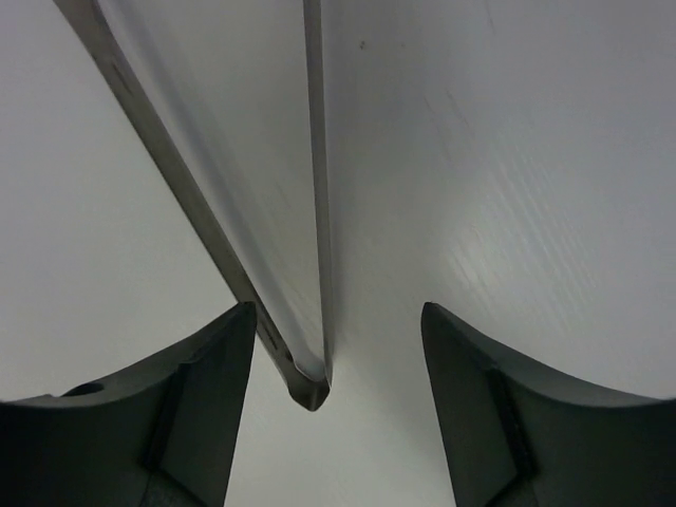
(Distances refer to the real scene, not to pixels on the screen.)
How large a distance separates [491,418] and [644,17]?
0.571ft

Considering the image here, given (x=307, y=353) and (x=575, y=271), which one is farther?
(x=307, y=353)

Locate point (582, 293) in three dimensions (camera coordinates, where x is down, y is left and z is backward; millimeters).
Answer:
(17, -116, -198)

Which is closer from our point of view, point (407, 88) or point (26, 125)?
point (407, 88)

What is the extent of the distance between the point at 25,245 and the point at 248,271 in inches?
4.83

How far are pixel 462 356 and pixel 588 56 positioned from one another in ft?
0.474

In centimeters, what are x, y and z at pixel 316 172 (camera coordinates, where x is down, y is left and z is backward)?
(-4.0, 1.2, -19.2)

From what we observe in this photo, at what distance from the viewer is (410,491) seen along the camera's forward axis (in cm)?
24.8

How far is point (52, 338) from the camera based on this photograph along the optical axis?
23.7 cm

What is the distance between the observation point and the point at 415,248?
0.654ft

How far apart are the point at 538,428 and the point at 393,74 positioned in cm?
15.5

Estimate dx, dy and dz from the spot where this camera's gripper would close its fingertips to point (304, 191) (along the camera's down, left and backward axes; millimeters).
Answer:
(-51, 16, -46)

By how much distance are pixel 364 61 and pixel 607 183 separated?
0.392 feet

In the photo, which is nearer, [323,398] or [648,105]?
[648,105]

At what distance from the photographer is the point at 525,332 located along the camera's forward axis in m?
0.208

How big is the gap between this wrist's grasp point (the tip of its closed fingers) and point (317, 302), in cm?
6.5

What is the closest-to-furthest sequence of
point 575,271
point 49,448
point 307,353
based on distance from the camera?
point 49,448
point 575,271
point 307,353

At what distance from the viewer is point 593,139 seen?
0.177m

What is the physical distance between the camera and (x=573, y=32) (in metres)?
0.165

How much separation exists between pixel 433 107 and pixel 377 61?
0.031 metres

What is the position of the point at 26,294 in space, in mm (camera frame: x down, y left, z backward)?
(20, 176, -229)

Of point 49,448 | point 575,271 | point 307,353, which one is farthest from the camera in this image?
point 307,353

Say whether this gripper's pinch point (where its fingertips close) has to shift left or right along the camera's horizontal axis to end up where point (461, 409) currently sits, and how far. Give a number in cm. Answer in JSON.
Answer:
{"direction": "right", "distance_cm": 3.1}

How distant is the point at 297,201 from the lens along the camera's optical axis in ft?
0.648

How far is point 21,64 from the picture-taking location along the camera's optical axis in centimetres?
18.9

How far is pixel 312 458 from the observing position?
0.809 ft

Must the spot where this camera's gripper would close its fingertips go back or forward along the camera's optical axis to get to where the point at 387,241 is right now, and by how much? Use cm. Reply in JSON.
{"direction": "forward", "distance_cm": 5.0}
